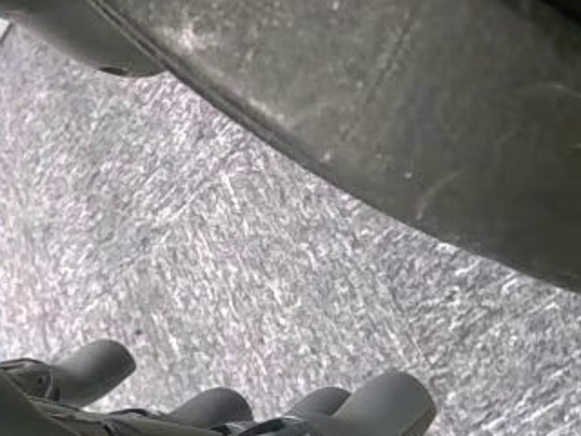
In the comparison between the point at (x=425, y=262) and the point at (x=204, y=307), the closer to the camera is the point at (x=425, y=262).
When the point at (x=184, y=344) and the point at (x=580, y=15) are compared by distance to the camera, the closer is the point at (x=580, y=15).
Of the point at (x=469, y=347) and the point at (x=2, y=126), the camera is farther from the point at (x=2, y=126).
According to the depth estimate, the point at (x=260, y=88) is 0.058 m from the camera.
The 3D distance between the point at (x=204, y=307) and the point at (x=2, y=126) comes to 0.613 m.
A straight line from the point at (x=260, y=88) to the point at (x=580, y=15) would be 0.023 m long.
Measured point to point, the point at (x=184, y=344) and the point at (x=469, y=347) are 0.404 m apart.
